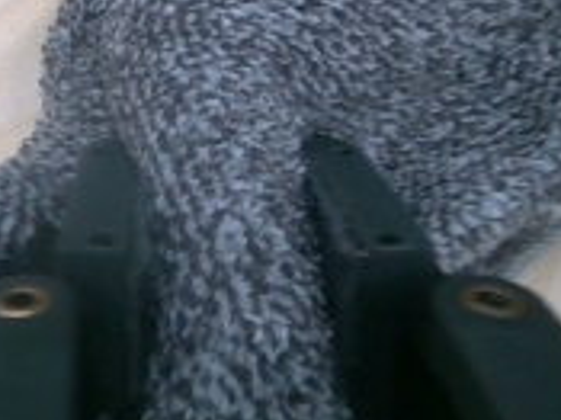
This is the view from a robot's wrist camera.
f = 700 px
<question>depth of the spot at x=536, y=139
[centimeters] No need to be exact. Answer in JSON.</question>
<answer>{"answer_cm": 11}</answer>
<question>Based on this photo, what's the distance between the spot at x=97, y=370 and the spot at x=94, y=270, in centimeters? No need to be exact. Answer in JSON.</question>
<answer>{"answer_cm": 1}</answer>
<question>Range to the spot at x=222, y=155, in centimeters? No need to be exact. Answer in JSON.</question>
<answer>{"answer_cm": 9}</answer>
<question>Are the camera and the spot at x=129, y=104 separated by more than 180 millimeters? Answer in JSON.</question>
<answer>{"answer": false}</answer>
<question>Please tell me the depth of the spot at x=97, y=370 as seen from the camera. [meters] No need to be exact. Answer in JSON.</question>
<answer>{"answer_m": 0.07}</answer>
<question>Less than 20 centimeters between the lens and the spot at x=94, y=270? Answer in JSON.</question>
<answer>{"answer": true}</answer>
